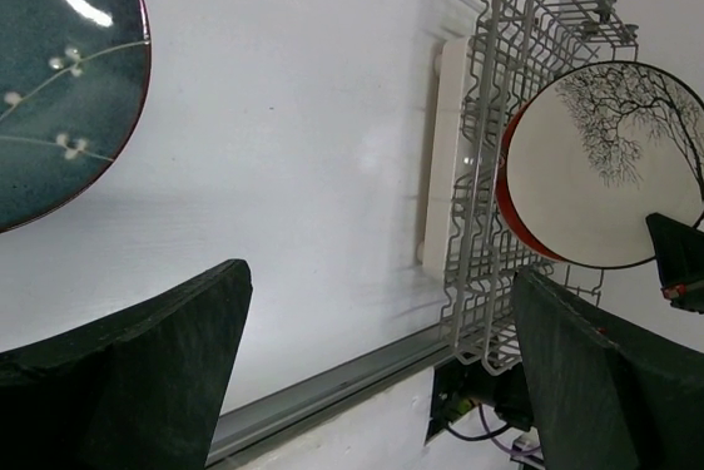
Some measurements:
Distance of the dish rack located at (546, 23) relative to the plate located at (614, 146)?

About 28.9 cm.

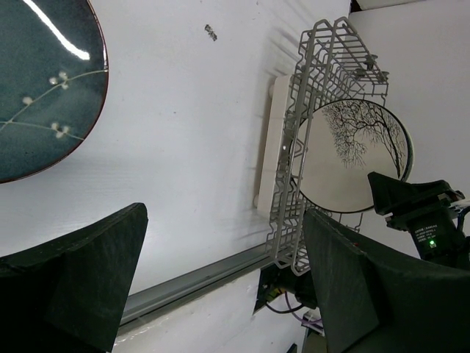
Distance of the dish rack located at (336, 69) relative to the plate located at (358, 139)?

About 25.6 cm.

